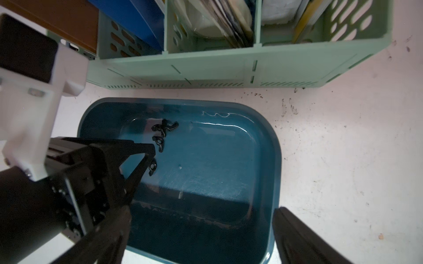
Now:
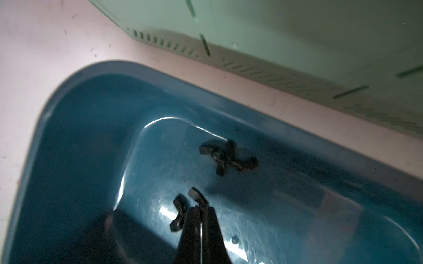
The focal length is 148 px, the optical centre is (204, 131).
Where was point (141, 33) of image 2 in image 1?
[111, 86]
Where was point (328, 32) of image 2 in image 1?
[153, 70]
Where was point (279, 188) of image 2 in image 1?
[190, 131]
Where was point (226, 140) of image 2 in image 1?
[161, 119]
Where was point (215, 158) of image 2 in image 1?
[158, 129]
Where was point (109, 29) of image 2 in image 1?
[96, 88]
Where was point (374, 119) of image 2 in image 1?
[211, 86]
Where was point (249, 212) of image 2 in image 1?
[181, 149]
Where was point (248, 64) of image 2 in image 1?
[154, 82]
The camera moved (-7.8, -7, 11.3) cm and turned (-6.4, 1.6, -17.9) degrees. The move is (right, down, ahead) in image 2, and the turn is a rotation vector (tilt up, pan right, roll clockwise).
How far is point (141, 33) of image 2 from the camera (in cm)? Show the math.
Same point in image 1: (111, 86)
Lens distortion: small, but non-square pixels can throw off triangulation
Depth by eye ≈ 11.6 cm
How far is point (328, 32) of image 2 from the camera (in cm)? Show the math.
Same point in image 1: (153, 70)
Lens distortion: small, but non-square pixels can throw off triangulation
Depth by eye ≈ 4.8 cm
